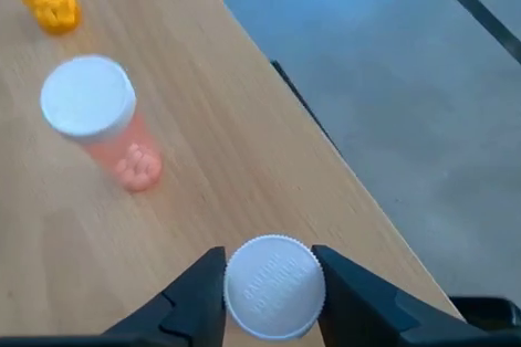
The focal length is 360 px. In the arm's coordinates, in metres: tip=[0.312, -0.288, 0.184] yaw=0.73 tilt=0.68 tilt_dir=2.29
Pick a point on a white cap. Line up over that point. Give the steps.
White cap: pixel (274, 283)
Spot straight below the gripper: (274, 260)
Gap right in the image ≈ -0.002 m
Gap up in the image ≈ -0.009 m
Image right, in the arm's axes = (cos(yaw), sin(yaw)) = (cos(0.73), sin(0.73)) = (0.745, 0.667)
Image up, in the arm's axes = (-sin(yaw), cos(yaw)) = (-0.667, 0.745)
Move = gap right × image right + gap up × image up = -0.002 × (0.745, 0.667) + (-0.009) × (-0.667, 0.745) = (0.005, -0.008) m
Goal = tip + move = (0.312, -0.288) + (0.005, -0.008) = (0.317, -0.296) m
Distance to move = √(0.005² + (-0.008)²) = 0.009 m
Lined up before the move (within 0.02 m)? 0.009 < 0.02, so yes
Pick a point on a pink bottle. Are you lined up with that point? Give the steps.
Pink bottle: pixel (89, 97)
Spot straight below the gripper: (274, 260)
Gap right in the image ≈ -0.054 m
Gap up in the image ≈ 0.043 m
Image right, in the arm's axes = (cos(yaw), sin(yaw)) = (cos(0.73), sin(0.73)) = (0.745, 0.667)
Image up, in the arm's axes = (-sin(yaw), cos(yaw)) = (-0.667, 0.745)
Move = gap right × image right + gap up × image up = -0.054 × (0.745, 0.667) + 0.043 × (-0.667, 0.745) = (-0.069, -0.004) m
Goal = tip + move = (0.312, -0.288) + (-0.069, -0.004) = (0.243, -0.292) m
Distance to move = √((-0.069)² + (-0.004)²) = 0.069 m
Lined up (within 0.02 m)? 0.069 ≥ 0.02, so no
